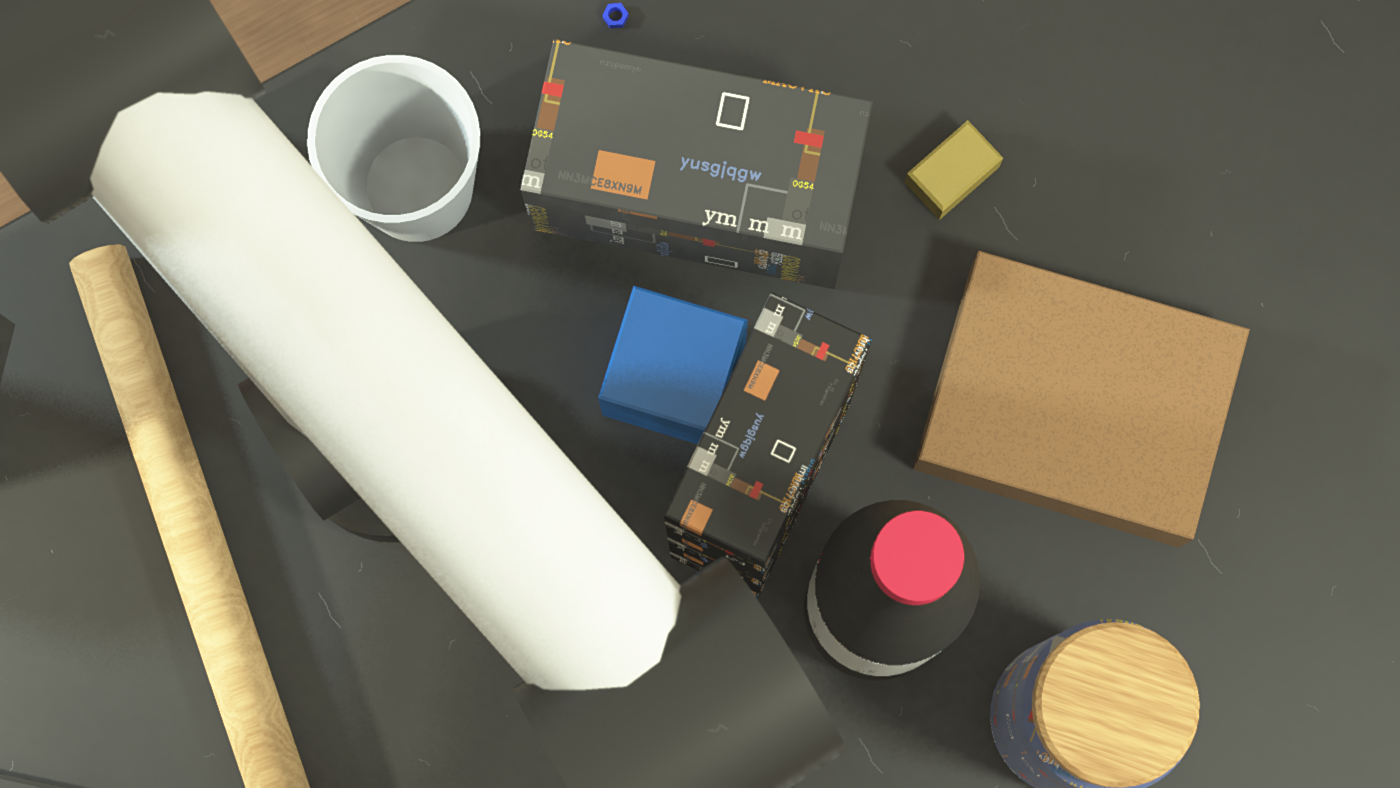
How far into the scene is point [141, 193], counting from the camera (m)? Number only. 0.651
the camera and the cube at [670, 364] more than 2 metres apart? No.
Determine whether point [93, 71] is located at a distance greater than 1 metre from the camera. No.
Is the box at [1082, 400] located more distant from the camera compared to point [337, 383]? Yes.
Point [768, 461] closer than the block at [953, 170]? Yes.
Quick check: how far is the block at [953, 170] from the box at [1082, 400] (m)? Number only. 0.115
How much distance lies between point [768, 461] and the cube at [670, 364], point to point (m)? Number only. 0.130
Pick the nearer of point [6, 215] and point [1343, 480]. point [1343, 480]
